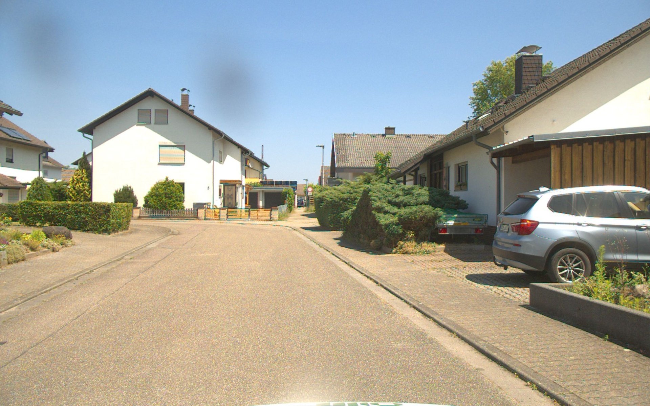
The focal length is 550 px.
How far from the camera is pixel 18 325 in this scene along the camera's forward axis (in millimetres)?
6908

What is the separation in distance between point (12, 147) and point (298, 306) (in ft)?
170

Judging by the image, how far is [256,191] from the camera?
64067 mm

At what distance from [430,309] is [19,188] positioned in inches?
1909

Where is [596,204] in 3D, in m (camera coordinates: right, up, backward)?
(4.88, -0.09, -10.02)

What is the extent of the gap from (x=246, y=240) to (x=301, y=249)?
12.9 ft

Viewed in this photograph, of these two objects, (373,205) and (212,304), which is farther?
(373,205)

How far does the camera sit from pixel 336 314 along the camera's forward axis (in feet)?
24.8

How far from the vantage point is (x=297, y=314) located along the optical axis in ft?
25.0

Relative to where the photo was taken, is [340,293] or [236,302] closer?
[236,302]

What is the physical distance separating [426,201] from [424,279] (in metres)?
7.73

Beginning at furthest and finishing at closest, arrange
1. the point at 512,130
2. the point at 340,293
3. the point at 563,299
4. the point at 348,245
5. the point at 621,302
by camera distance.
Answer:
1. the point at 348,245
2. the point at 512,130
3. the point at 340,293
4. the point at 563,299
5. the point at 621,302

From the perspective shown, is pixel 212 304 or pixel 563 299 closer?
pixel 563 299

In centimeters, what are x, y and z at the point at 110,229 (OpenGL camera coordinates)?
(-870, -113, -2167)

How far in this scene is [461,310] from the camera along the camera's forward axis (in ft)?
25.4

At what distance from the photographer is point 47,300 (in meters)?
8.69

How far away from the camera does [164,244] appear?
1966 cm

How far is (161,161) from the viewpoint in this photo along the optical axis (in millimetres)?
42451

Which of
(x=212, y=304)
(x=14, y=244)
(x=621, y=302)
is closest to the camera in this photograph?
(x=621, y=302)

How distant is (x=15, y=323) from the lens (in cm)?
711

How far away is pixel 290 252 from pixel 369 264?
3609 millimetres

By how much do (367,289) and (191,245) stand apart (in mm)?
10557

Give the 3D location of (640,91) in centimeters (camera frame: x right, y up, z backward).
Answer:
(901, 301, -1590)
